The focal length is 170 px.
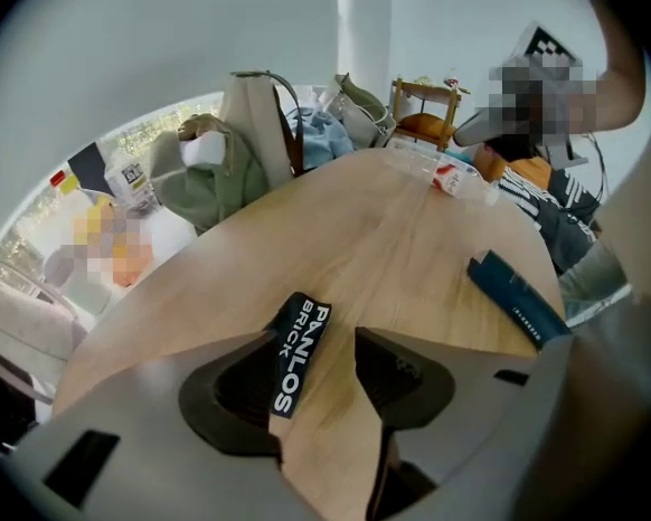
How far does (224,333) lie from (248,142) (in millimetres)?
303

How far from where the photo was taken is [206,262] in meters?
0.159

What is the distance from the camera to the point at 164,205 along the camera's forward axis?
0.207 metres

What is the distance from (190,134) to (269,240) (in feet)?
1.103

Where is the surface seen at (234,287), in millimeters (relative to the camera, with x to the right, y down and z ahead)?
(-84, 26, 143)

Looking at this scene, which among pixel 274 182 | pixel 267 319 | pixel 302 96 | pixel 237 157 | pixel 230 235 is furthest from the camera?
pixel 302 96

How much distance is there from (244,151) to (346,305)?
26.3 cm

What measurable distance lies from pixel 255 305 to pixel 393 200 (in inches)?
9.11

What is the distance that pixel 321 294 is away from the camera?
145mm

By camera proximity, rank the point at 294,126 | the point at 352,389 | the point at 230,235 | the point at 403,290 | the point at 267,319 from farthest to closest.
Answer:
the point at 294,126, the point at 230,235, the point at 403,290, the point at 267,319, the point at 352,389

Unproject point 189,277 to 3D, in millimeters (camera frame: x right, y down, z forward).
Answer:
(-140, 20, 146)

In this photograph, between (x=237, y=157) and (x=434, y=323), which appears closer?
(x=434, y=323)

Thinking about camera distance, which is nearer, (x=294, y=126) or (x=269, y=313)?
(x=269, y=313)

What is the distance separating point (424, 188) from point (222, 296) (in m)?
0.348

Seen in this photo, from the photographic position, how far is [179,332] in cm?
11.2

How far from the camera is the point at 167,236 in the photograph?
0.233m

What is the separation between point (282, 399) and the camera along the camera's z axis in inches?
3.60

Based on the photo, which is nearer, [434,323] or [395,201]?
[434,323]

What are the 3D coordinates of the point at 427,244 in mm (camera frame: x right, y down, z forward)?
(123, -18, 186)

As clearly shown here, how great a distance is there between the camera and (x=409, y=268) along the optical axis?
16.4 centimetres

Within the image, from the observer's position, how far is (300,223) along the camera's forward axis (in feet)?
0.656

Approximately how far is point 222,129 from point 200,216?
0.154m

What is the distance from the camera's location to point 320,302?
0.139 m
